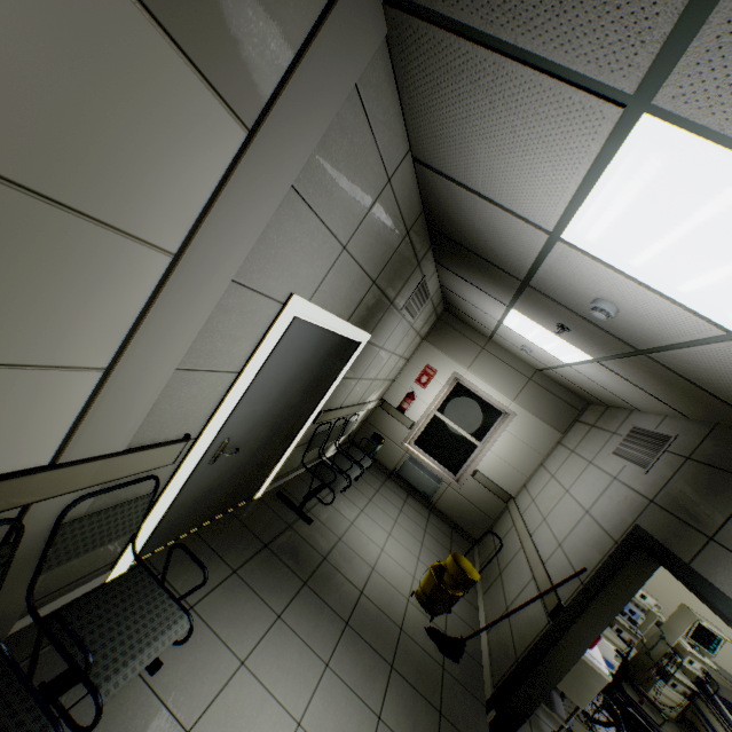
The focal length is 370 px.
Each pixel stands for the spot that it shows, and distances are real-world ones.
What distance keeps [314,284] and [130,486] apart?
1518mm

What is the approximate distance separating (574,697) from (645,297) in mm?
3861

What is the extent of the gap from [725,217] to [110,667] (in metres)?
2.96

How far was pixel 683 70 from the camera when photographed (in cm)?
93

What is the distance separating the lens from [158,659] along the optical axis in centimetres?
210

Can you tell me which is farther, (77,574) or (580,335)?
(580,335)

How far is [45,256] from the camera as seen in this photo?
0.98 m

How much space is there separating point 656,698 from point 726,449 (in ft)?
16.3

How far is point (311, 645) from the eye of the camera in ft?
9.34

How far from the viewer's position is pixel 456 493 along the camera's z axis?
692cm

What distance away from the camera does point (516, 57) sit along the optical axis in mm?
1215

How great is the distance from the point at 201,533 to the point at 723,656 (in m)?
8.16

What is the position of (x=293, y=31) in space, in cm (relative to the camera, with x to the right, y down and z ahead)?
(-23, -107, 117)

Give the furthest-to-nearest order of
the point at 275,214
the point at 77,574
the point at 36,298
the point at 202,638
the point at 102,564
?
1. the point at 202,638
2. the point at 102,564
3. the point at 77,574
4. the point at 275,214
5. the point at 36,298

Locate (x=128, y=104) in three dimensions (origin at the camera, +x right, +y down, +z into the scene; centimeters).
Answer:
(-60, -66, 93)

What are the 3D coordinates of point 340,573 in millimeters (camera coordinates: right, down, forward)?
(-262, 2154, 3812)

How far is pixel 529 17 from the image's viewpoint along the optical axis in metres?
1.05

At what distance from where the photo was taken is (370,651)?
315 centimetres

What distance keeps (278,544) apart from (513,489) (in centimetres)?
470

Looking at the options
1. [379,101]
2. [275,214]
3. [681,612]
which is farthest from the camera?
[681,612]

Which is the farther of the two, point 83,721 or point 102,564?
point 102,564

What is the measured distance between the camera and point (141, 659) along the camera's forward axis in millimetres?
1677

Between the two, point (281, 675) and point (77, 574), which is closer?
point (77, 574)
